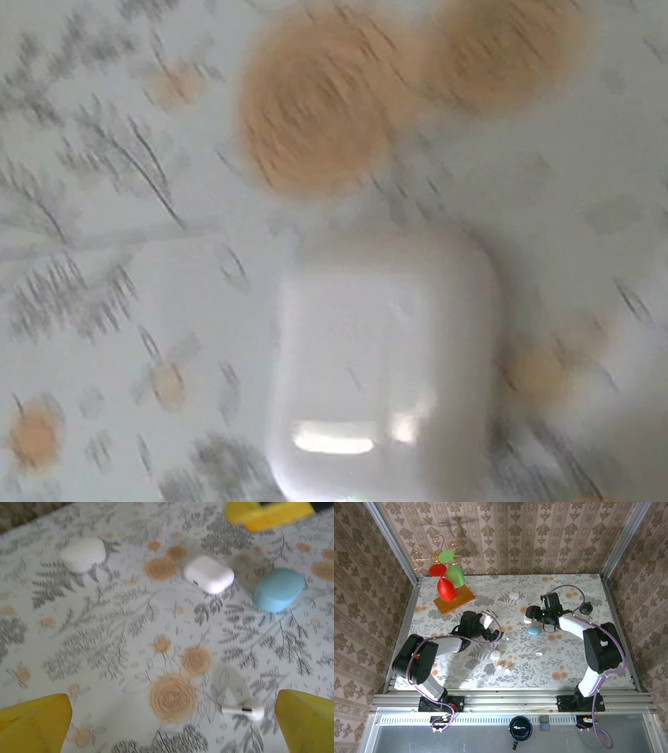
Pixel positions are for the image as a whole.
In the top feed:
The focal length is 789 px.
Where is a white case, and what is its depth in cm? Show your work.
Pixel: (383, 377)
Edges: (273, 374), (494, 393)
Apparent size = √((494 − 273)² + (393 − 374)²) = 222 px
Physical size ≈ 4.3 cm
Depth = focal length × physical size / apparent size = 789 × 4.3 / 222 = 15.3 cm
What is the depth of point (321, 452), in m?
0.15
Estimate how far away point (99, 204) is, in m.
0.21
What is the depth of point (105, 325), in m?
0.21
